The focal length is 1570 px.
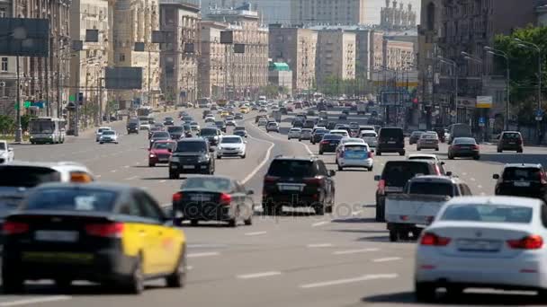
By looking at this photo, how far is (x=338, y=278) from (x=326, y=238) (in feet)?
33.0

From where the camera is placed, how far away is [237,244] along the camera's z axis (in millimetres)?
27984

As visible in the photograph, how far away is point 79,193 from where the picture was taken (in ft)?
57.1

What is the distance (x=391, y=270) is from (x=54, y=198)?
6.89 metres

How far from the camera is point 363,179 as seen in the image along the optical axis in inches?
2399

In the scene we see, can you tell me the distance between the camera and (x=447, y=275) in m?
17.4

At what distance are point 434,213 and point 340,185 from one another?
26072 millimetres

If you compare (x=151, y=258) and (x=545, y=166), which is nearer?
(x=151, y=258)

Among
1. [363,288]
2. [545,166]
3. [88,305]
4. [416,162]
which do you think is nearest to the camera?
[88,305]

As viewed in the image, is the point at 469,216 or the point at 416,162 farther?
the point at 416,162

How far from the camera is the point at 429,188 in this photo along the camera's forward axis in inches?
1251

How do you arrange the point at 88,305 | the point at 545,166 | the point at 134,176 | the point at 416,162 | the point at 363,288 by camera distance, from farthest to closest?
the point at 545,166 → the point at 134,176 → the point at 416,162 → the point at 363,288 → the point at 88,305

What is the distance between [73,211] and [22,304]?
1.22 meters

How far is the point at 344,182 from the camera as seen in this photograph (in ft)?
191

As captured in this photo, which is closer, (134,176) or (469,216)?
(469,216)

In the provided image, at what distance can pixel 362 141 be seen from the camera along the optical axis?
71812mm

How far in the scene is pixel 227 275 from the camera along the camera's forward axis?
21.2 m

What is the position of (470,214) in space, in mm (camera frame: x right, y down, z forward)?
(2289, 717, 18312)

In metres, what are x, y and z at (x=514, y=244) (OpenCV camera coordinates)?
(2.68, 1.02, 17.53)

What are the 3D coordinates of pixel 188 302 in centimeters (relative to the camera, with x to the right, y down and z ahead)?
(-93, 164, 1722)

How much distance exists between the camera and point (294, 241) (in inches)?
1169

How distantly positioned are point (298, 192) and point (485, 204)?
21087mm

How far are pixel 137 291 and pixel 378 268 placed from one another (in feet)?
20.9
